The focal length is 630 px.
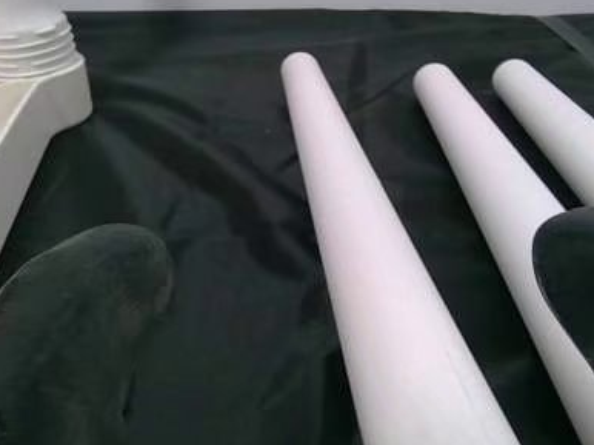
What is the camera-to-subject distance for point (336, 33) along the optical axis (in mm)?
487

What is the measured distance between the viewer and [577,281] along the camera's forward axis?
0.299 ft

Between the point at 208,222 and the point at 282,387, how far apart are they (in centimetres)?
10.3

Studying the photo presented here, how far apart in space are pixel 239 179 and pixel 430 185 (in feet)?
0.307

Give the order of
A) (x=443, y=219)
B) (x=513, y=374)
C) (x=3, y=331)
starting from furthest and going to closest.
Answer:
(x=443, y=219)
(x=513, y=374)
(x=3, y=331)

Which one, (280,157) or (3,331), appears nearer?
(3,331)

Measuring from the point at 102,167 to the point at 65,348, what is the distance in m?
0.269

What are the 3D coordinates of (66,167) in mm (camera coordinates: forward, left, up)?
(325, 121, 29)

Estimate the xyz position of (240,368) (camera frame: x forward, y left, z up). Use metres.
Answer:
(0.205, 0.018, -0.047)

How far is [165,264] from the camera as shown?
0.105 m

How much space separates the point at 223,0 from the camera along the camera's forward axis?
533 mm

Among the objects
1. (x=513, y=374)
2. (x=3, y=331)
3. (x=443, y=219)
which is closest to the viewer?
(x=3, y=331)

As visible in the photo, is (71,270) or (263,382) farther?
(263,382)

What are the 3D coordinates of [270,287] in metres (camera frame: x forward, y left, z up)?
(0.240, 0.010, -0.024)

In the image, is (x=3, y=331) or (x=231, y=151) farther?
(x=231, y=151)

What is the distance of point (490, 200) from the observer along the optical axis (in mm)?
248

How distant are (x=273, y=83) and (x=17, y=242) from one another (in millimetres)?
203

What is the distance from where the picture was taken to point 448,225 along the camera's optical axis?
272 millimetres

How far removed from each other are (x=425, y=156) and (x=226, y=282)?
13.9 cm

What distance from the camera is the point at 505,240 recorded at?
0.228 metres

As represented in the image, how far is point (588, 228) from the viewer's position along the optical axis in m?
0.092

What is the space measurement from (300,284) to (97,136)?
0.176 metres

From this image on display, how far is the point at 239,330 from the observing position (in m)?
0.220
